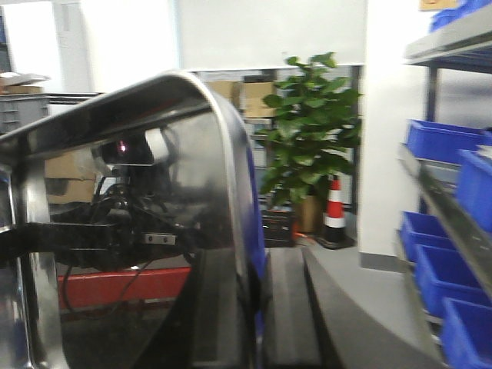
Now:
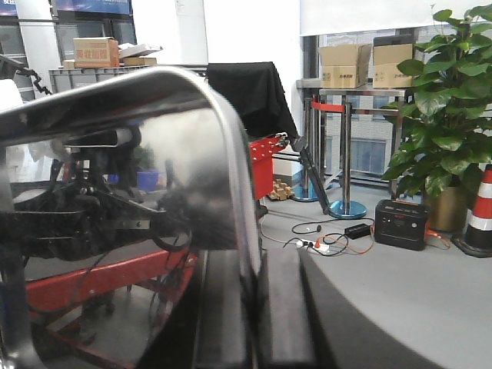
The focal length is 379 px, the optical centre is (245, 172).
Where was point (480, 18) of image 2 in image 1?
[320, 63]
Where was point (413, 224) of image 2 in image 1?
[285, 228]
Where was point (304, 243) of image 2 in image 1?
hidden
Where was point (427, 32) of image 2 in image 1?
[283, 73]
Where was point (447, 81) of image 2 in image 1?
[299, 112]
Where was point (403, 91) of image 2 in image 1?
[268, 120]
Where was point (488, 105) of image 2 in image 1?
[330, 131]
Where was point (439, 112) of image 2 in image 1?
[295, 136]
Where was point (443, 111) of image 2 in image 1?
[298, 135]
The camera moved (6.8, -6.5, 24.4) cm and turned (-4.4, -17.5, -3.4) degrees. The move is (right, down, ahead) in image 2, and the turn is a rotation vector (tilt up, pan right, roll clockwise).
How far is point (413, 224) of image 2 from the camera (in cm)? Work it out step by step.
Match in image 1: (285, 228)
Lens distortion: small
Without the rotation = (285, 228) rotated by (4.4, 17.5, 3.4) degrees = (406, 208)
Parallax in y = 208 - 224 = -16 px
Pixels from centre = 208 - 172 = 36 px
Depth = (focal length * move down - pixels from centre * move ahead) / parallax = (379 * (-6.5) - 36 * 24.4) / (-16) = (-2463.5 - 878.4) / (-16) = -3341.9 / (-16) = 208.9 cm
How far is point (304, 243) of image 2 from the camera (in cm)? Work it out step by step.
Match in image 1: hidden, so can't triangulate
Estimated depth ~ 228.3 cm
